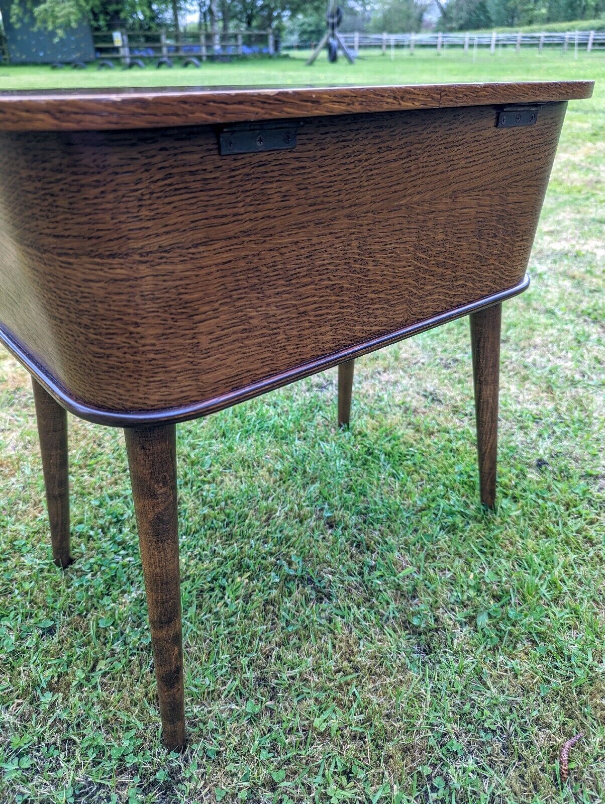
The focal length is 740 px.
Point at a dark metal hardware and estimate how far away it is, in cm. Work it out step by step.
Position in the image: (257, 139)
Edge pixels: (219, 142), (295, 135)
Size in pixels = sqrt((295 - 219)^2 + (142 - 135)^2) = 76 px
True size ≈ 4.9 cm
Depth = focal length * true size / size in pixels = 740 * 4.9 / 76 = 47.7 cm
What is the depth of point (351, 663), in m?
0.778
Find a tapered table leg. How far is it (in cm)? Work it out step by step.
Position in the image: (160, 565)
Edge pixels: (148, 427), (175, 750)
Size in pixels = sqrt((175 - 148)^2 + (750 - 427)^2) = 324 px
True size ≈ 25.3 cm
Depth = focal length * true size / size in pixels = 740 * 25.3 / 324 = 57.8 cm
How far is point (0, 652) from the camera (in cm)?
79.0
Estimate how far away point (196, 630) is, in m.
0.816
